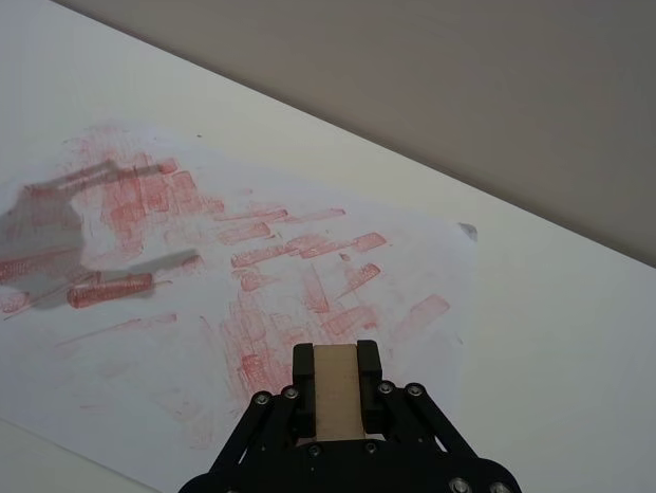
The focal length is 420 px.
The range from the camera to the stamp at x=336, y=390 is 15.1 cm.
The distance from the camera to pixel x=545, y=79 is 25.7 cm.
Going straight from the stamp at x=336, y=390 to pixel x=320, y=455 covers 4.4 cm.
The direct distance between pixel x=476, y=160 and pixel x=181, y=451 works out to 26.6 cm.
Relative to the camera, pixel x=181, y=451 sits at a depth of 16.5 cm.
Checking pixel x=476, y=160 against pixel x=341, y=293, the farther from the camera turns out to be pixel x=476, y=160.
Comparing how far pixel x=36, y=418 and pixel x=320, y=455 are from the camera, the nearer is pixel x=320, y=455.
